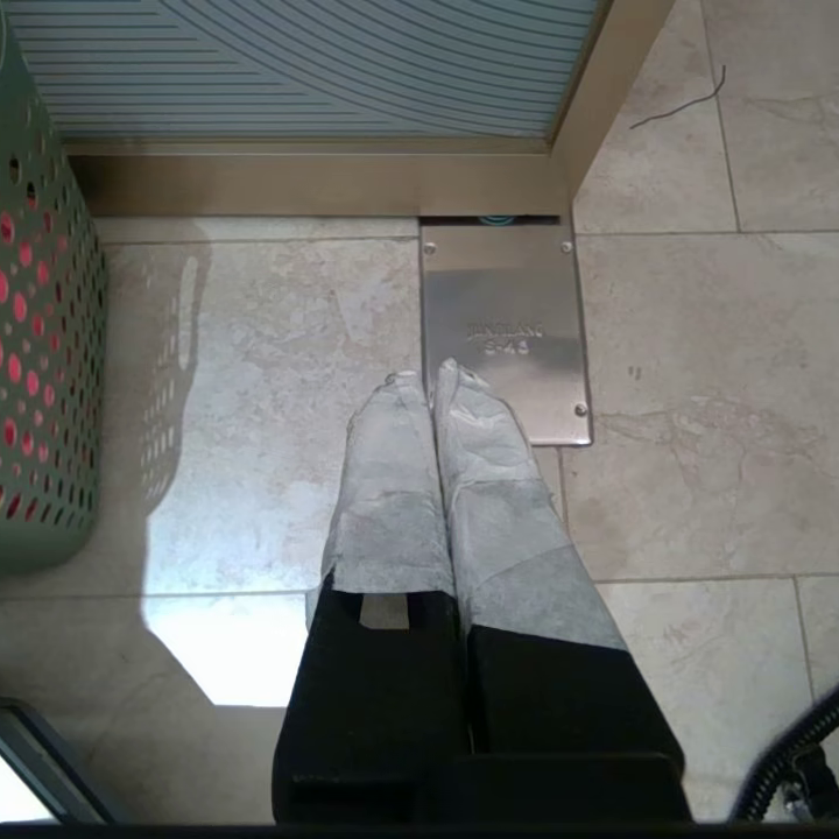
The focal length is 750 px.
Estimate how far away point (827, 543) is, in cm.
67.7
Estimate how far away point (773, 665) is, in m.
0.658
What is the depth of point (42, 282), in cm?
53.1
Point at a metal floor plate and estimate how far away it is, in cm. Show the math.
Position in the image: (505, 315)
Opposite edges: (421, 333), (584, 330)
Span in pixels = √((584 − 421)² + (333 − 330)²) = 163 px
Real span ≈ 15.6 cm
Depth = focal length × real span ÷ span in pixels = 750 × 15.6 ÷ 163 = 71.8 cm
